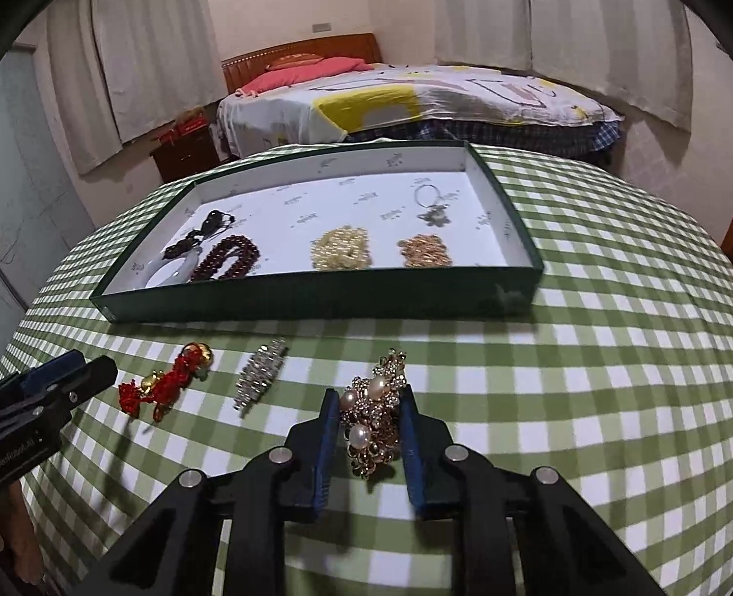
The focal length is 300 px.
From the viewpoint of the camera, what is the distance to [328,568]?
0.078 meters

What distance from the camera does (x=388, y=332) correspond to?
0.156 meters

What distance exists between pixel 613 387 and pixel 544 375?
0.043 metres

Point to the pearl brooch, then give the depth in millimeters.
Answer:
[375,414], 102 millimeters

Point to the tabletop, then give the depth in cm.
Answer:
(596,380), 11.6 cm

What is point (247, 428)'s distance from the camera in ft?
0.413

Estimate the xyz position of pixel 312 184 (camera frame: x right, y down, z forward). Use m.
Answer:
(-0.057, -0.123, 0.306)

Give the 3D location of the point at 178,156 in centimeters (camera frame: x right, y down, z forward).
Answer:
(-130.4, -102.0, 163.8)

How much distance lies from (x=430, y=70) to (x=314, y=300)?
1536 millimetres

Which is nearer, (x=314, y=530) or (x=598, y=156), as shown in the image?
(x=314, y=530)

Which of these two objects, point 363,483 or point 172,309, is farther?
point 172,309

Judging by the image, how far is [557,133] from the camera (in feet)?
2.430

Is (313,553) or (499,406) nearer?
(313,553)

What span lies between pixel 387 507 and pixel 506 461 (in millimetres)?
52

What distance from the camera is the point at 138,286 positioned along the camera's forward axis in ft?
0.718

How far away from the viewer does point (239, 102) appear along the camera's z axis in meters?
1.230

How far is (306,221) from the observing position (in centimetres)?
24.9

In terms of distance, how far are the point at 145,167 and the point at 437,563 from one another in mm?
2735

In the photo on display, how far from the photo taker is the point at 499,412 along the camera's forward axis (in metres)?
0.117
